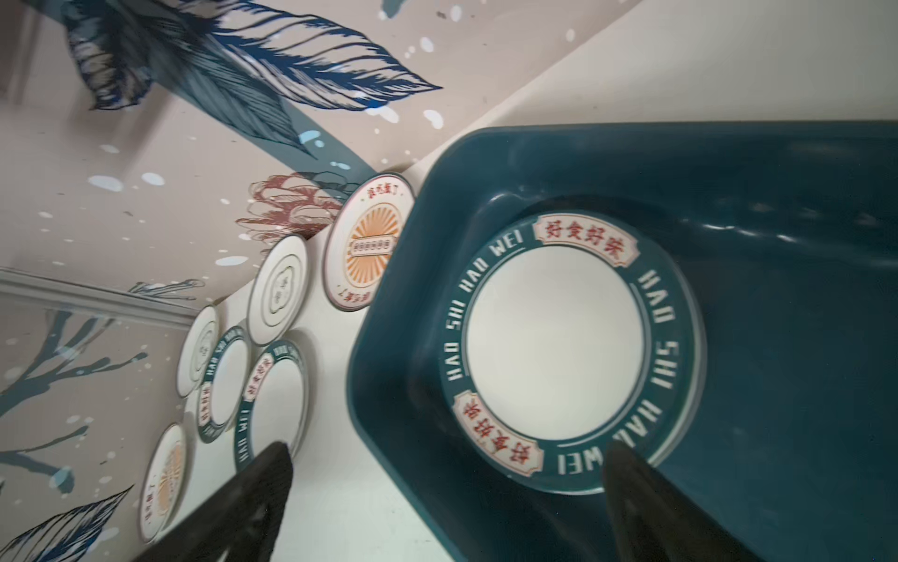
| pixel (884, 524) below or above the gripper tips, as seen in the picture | below |
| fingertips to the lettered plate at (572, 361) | 139 millimeters |
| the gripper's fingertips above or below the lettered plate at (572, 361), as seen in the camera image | below |
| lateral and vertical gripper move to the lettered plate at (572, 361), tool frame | 84 millimeters to the right; 52 millimeters down |
